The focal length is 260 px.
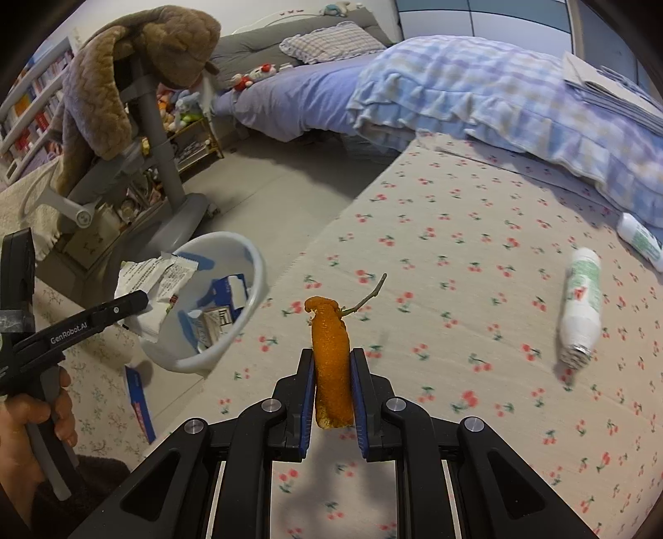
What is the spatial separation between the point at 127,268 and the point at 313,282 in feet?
0.64

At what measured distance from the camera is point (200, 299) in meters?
0.38

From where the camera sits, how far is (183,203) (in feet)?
2.74

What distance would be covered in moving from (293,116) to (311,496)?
1001 mm

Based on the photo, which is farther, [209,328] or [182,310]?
[182,310]

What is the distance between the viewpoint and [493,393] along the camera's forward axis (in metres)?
0.14

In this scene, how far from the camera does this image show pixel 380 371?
168 millimetres

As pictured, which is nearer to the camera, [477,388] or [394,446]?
[394,446]

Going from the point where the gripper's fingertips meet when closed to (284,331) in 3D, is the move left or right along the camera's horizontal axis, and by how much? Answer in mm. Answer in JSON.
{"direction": "left", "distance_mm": 40}

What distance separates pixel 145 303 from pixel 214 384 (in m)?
0.10

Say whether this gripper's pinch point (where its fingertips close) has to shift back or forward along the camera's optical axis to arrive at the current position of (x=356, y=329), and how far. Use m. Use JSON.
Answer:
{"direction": "forward", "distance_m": 0.061}

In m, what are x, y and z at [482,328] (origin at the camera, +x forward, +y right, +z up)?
(0.166, 0.111, -0.028)

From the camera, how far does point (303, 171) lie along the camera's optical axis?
97.3 cm

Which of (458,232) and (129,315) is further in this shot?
(458,232)

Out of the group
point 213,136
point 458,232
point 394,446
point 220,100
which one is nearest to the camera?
point 394,446

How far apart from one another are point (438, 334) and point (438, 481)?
0.14 metres

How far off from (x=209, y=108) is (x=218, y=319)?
1607 mm

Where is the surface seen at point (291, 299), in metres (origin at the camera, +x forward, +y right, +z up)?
(0.219, -0.037, -0.007)

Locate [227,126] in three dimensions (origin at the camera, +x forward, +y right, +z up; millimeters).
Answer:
(1378, -727, 1131)

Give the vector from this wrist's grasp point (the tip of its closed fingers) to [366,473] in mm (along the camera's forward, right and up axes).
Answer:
(1, 20, -78)

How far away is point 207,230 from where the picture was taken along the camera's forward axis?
2.930ft

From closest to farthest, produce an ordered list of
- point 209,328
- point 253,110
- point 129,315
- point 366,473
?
point 366,473 → point 129,315 → point 209,328 → point 253,110

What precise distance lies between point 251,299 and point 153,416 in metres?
0.58

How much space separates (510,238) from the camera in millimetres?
204

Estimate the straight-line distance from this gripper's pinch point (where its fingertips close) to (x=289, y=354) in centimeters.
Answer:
7.1

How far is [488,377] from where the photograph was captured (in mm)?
146

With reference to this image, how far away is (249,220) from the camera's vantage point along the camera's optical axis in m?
0.85
